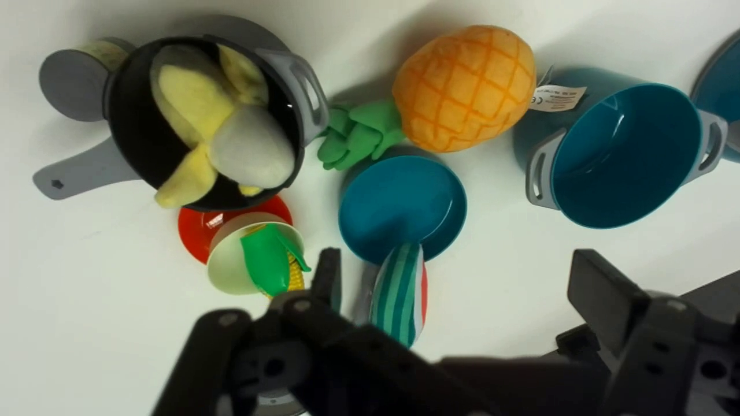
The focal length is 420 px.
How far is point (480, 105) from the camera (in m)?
0.27
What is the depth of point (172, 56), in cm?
25.1
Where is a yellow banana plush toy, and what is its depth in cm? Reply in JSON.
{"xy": [196, 103], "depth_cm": 25.5}
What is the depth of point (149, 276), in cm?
39.8
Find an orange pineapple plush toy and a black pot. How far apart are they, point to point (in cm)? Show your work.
Orange pineapple plush toy: at (468, 90), depth ~ 26.7 cm
Black pot: at (133, 138), depth ~ 26.8 cm
Gap in the image plane ~ 21.4 cm
Depth gap = 26.8 - 26.7 = 0.1 cm
Total distance = sqrt(gap in the image plane**2 + depth gap**2) = sqrt(21.4**2 + 0.1**2) = 21.4 cm
